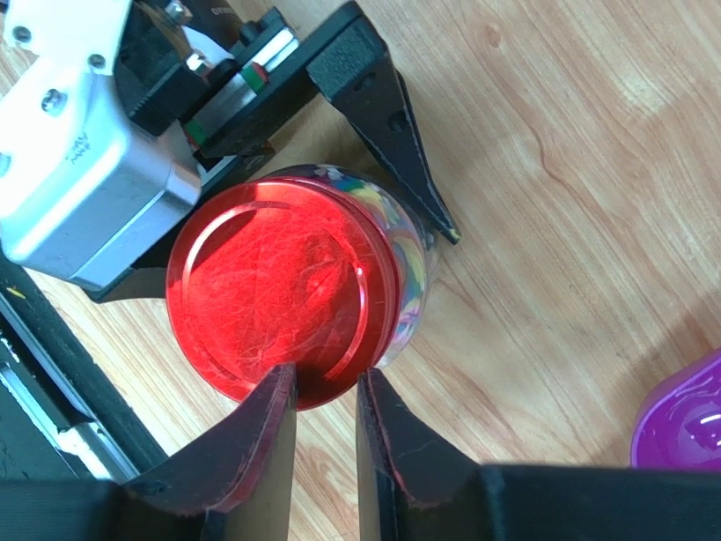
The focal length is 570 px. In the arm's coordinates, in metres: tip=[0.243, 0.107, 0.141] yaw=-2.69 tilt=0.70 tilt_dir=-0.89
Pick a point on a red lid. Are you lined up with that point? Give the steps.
Red lid: pixel (276, 299)
Going straight down, the gripper lands at: (319, 380)
Error right in the picture ≈ -0.011 m
Error up in the picture ≈ 0.021 m
Picture right, in the arm's axes = (cos(yaw), sin(yaw)) = (cos(-2.69), sin(-2.69)) = (-0.900, -0.436)
Picture up, in the arm's axes = (-sin(yaw), cos(yaw)) = (0.436, -0.900)
Move = error right × picture right + error up × picture up = -0.011 × (-0.900, -0.436) + 0.021 × (0.436, -0.900) = (0.019, -0.014) m
New position = tip + move = (0.243, 0.107) + (0.019, -0.014) = (0.262, 0.093) m
Length of the move = √(0.019² + (-0.014)²) = 0.024 m
Lined up (within 0.02 m)? 0.024 ≥ 0.02, so no
